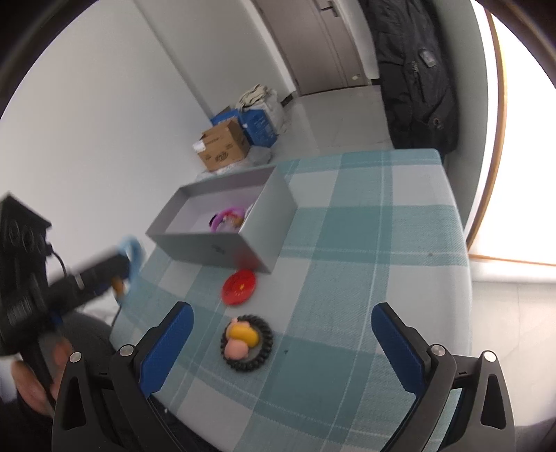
### Determine the distance from the point at (232, 411) to the point at (270, 161). Measure in inches.
It's about 51.5 inches.

### What is the direct line distance between the point at (201, 90) and the point at (268, 229)? Measure in inches.
About 58.9 inches apart.

### How far is the point at (203, 229) to the point at (430, 172)? Measure in inches.
Roughly 12.6 inches in a straight line.

### Which of the point at (201, 90) or the point at (313, 384) is the shorter distance from the camera?
the point at (313, 384)

### Give the depth of the point at (270, 161) relative to the camera. Measure in inches.
Maybe 50.0 inches.

